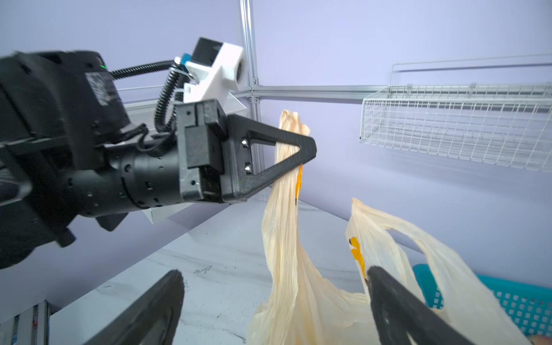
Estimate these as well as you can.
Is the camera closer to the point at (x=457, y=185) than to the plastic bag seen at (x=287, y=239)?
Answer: no
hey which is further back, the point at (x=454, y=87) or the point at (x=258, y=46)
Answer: point at (x=258, y=46)
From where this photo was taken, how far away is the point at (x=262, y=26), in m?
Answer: 0.663
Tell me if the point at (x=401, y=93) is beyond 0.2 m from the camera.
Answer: yes
